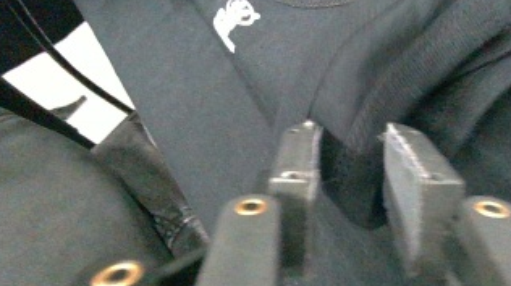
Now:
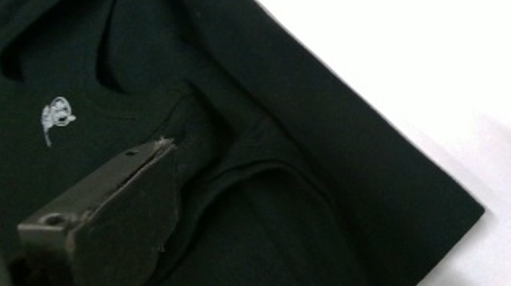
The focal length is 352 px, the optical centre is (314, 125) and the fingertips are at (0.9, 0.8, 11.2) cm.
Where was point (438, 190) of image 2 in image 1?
out of view
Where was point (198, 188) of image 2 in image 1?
[469, 76]
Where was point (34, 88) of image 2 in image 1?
out of view
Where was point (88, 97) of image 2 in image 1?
out of view
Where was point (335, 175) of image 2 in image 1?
out of view
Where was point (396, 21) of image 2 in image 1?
out of view
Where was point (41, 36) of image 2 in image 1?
out of view
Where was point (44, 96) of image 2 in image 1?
[214, 0]
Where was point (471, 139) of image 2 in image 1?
out of view
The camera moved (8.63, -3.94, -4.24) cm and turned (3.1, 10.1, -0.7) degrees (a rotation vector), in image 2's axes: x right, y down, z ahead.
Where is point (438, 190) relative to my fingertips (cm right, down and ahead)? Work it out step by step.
In image 1: out of view, so can't triangulate
Depth ≈ 16.2 cm
Right of the camera = (x - centre x) × depth / focal length = (438 - 314) × 16.2 / 352 = 5.7 cm
Down from the camera = (y - centre y) × depth / focal length = (190 - 125) × 16.2 / 352 = 3.0 cm
Offset = (right, down, depth) - fingertips = (5.7, 3.0, 16.2) - (0.9, 0.8, 11.2) = (4.8, 2.2, 5.0) cm
Would the fingertips close on that exact spot? no
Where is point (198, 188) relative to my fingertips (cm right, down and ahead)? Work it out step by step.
In image 1: (469, 76)
Lens distortion: small
Corrected for the turn = (469, 76) rotated by (-3.1, -10.1, 0.7) degrees = (399, 99)
Shift in x = 399 - 198 = 201 px
Pixels from centre = 399 - 314 = 85 px
Depth = (focal length × move right - pixels from centre × move ahead) / shift = (352 × 8.63 - 85 × (-4.24)) / 201 = (3037.76 - (-360.4)) / 201 = 3398.16 / 201 = 16.9 cm
Right of the camera = (x - centre x) × depth / focal length = (198 - 314) × 16.9 / 352 = -5.6 cm
Down from the camera = (y - centre y) × depth / focal length = (188 - 125) × 16.9 / 352 = 3.0 cm
Offset = (right, down, depth) - fingertips = (-5.6, 3.0, 16.9) - (0.9, 0.8, 11.2) = (-6.5, 2.2, 5.7) cm
Would the fingertips close on that exact spot? no
